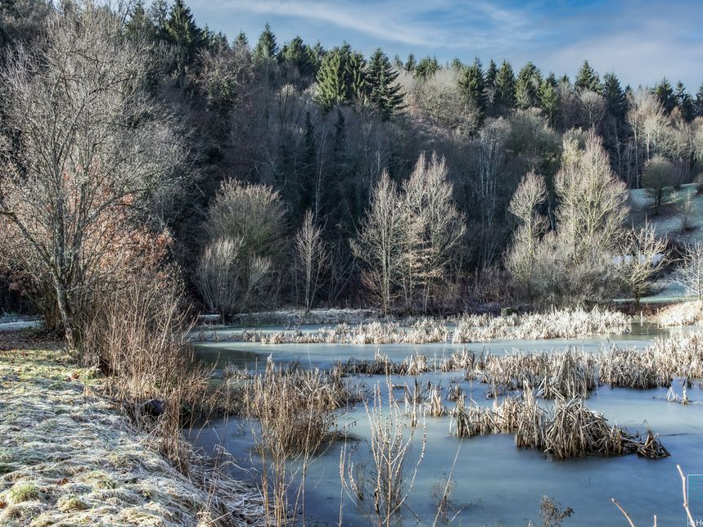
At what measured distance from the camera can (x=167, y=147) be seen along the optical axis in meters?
22.1

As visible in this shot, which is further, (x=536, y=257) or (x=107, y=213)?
(x=536, y=257)

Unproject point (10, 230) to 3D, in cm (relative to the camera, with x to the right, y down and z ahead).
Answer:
(-800, -78, 1388)

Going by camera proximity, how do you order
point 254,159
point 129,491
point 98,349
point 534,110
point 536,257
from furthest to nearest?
1. point 534,110
2. point 254,159
3. point 536,257
4. point 98,349
5. point 129,491

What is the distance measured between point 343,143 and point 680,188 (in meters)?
30.3

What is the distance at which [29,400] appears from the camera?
22.6ft

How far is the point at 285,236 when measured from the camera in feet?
113

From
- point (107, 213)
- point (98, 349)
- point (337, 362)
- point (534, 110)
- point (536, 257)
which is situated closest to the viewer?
point (98, 349)

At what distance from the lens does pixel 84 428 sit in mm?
6239

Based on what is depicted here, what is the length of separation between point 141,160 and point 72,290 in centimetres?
579

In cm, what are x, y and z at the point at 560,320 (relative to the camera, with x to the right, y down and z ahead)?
(690, 188, 1987)

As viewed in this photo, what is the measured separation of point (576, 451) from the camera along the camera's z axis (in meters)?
6.98

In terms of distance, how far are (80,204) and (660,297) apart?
30.6m

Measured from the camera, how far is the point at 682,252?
4049 centimetres

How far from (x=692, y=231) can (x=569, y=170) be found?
1507cm

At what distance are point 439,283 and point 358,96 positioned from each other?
20.9 metres

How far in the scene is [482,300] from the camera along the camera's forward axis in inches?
1194

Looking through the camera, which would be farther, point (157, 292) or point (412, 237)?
point (412, 237)

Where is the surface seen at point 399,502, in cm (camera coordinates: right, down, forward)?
(43, 215, 536)

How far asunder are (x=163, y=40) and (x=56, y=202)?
2938 cm

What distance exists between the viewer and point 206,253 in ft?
83.6

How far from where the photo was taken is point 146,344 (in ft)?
28.9

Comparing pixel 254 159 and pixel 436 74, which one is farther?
pixel 436 74
